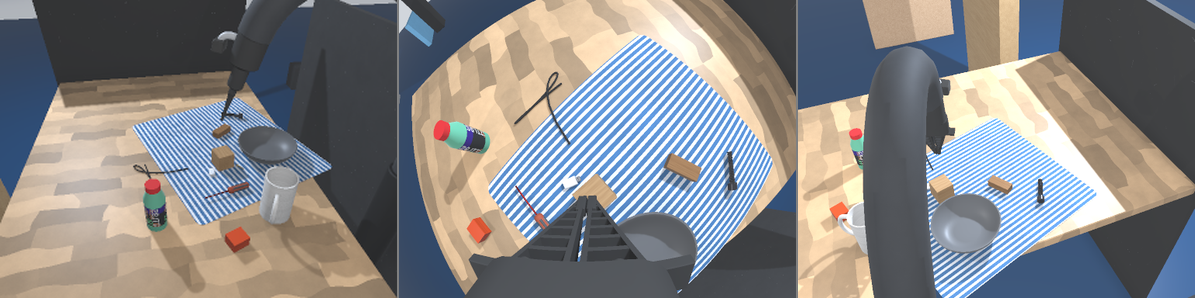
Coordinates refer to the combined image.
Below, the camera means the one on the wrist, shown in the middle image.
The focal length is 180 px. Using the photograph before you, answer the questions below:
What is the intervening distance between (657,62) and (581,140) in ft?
0.680

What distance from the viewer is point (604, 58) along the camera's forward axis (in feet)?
1.052

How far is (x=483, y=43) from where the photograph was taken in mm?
357

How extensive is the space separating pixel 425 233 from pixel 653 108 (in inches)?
75.03

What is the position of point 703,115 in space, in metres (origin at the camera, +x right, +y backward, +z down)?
(0.192, -0.291, -0.061)

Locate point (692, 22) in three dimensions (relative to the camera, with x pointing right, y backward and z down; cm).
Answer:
(22.9, -32.5, -30.6)

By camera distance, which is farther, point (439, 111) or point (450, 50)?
point (450, 50)

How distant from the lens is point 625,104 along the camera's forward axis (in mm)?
303

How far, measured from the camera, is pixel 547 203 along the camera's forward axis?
28.7 cm

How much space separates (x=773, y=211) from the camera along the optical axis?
51.0 cm

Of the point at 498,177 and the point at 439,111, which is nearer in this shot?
the point at 498,177

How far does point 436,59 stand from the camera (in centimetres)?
122.7

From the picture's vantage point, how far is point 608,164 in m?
0.290

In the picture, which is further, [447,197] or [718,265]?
[718,265]

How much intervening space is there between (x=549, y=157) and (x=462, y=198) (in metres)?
0.221

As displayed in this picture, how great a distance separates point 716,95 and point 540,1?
1.614 feet

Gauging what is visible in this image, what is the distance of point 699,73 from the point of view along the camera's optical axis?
0.304 meters
